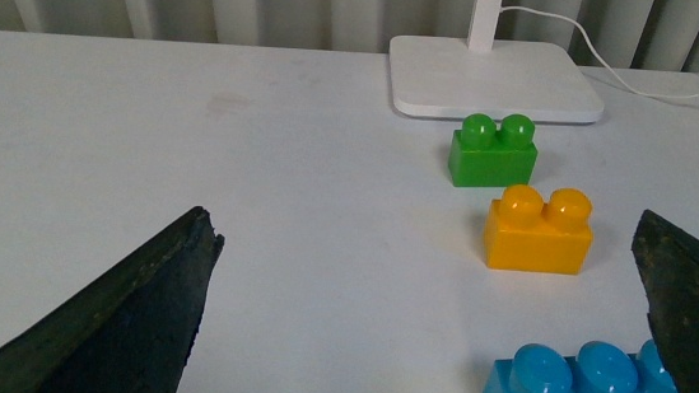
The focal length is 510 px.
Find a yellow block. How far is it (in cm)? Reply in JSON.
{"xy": [531, 233], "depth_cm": 32.9}
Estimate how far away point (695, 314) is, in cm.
8.2
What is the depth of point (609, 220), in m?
0.397
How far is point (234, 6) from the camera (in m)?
0.646
